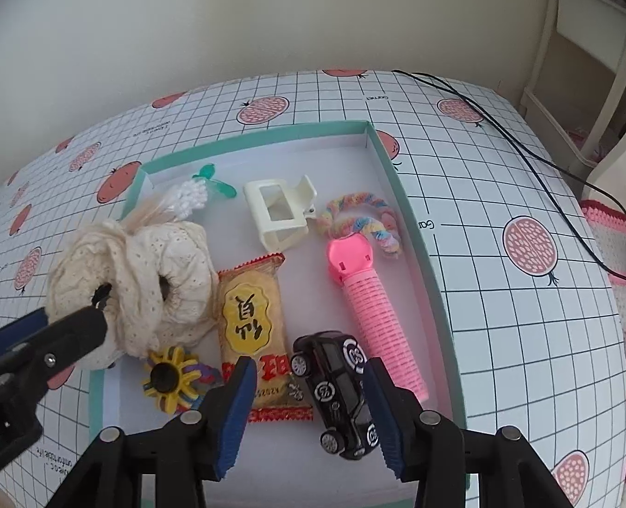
- Give me the depth of the point at x=447, y=205. Roughly is fine. Tell me briefly.
- Maybe 22 centimetres.
- Give the depth of the point at x=314, y=71 relative to the camera. Roughly is fine. Tell me briefly.
- 37 centimetres from the camera.
- At what distance from the camera does the point at x=201, y=126 appear? Roughly is fine. Tell me briefly.
- Close to 32 centimetres.
- Compare the point at x=259, y=82 with the point at x=261, y=353: which one is closer to the camera? Tell me briefly.
- Should be the point at x=261, y=353.
